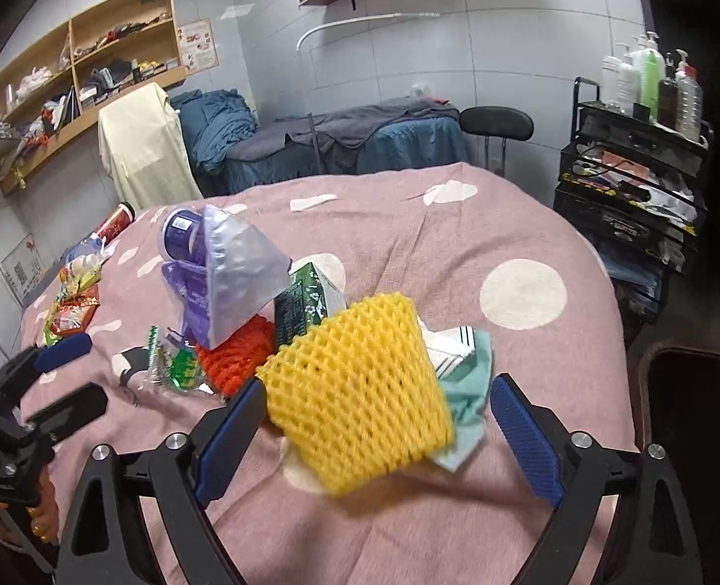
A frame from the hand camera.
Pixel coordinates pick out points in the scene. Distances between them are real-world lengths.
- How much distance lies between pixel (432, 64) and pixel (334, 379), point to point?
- ~147.9 cm
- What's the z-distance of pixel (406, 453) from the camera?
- ~11.1 cm
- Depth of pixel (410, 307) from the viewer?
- ~15.6 cm
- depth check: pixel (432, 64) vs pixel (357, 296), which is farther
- Pixel (432, 64)
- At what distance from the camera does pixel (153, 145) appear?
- ~115.4 cm
